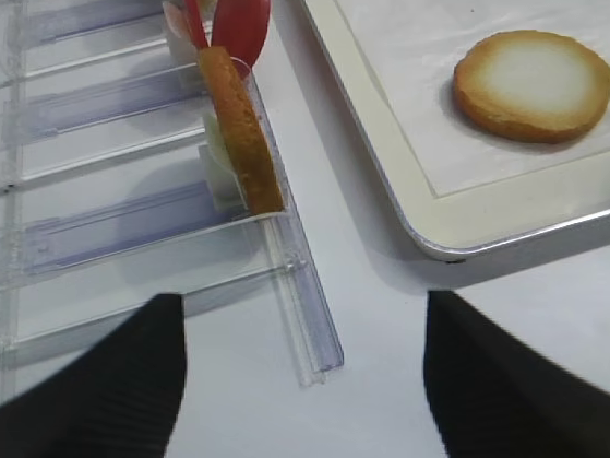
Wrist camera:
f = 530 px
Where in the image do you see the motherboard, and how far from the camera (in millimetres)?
I can't see the motherboard here.
Point to the standing brown bun.
column 246, row 132
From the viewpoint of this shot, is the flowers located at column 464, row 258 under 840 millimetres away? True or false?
I don't see any flowers in this image.
Depth to the tray located at column 387, row 132, please. In millimetres, please. A rough figure will do.
The scene depth at the tray located at column 387, row 132 is 375 millimetres.
